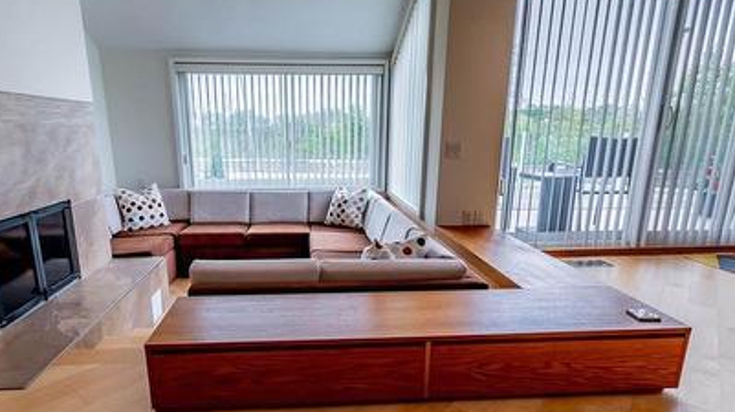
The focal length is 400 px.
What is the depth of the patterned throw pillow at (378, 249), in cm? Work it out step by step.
Endpoints: (360, 256), (393, 256)
Real size ≈ 19.3 cm
Size in pixels = 393 − 360 = 33 px
Depth = focal length × real size / size in pixels = 400 × 19.3 / 33 = 233.9 cm
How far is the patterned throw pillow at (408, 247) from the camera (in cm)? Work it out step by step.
Endpoints: (387, 250), (427, 241)
Real size ≈ 23.7 cm
Size in pixels = √((427 − 387)² + (250 − 241)²) = 41 px
Depth = focal length × real size / size in pixels = 400 × 23.7 / 41 = 231.2 cm
